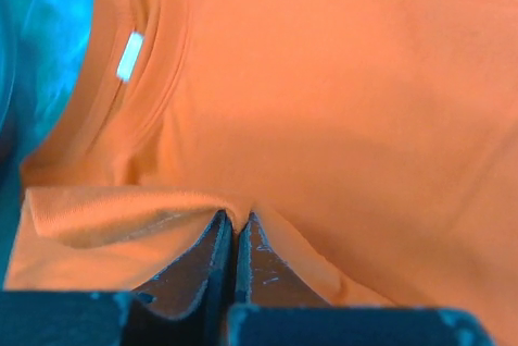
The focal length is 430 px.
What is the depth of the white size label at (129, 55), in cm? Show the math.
True size ≈ 3.2 cm
Edge pixels: (121, 80), (138, 33)
Size in the image = √((138 - 121)² + (80 - 33)²) = 50 px
Depth = focal length · true size / size in the image = 430 · 3.2 / 50 = 27.5 cm
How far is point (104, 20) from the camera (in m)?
0.269
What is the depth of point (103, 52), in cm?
27.0
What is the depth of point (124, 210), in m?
0.162
